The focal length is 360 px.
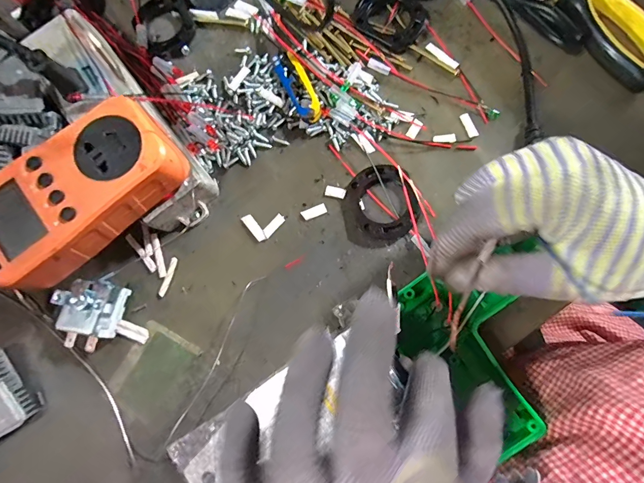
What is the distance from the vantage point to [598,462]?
16.9cm

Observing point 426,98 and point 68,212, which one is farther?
point 426,98

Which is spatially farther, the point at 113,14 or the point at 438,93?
the point at 113,14

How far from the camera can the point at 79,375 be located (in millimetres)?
281

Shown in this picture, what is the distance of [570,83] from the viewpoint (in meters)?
0.26

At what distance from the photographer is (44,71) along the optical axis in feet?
0.86

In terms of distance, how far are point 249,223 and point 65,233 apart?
10.9cm

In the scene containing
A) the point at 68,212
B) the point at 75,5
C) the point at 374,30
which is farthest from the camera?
the point at 75,5

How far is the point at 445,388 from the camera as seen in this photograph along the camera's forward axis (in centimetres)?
16.7

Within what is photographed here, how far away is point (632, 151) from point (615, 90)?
0.163ft

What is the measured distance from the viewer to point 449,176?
267 mm

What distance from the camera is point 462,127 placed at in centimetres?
27.5

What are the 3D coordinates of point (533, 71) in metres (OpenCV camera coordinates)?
(0.173, -0.138, 0.274)

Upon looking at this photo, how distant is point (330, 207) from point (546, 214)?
0.16 metres

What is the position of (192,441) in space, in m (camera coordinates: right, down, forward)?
(-0.084, 0.132, 0.250)

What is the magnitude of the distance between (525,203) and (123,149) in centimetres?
22.7

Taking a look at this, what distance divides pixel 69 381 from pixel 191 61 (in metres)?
0.26

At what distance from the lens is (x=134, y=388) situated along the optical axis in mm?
274

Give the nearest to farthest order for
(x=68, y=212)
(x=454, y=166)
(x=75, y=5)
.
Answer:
(x=68, y=212) → (x=454, y=166) → (x=75, y=5)

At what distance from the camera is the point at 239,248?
28.2 centimetres

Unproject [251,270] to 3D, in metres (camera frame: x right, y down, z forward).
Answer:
(-0.051, 0.021, 0.277)

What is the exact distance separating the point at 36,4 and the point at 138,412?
34.8 cm

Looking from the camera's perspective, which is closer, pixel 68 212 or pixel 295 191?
pixel 68 212
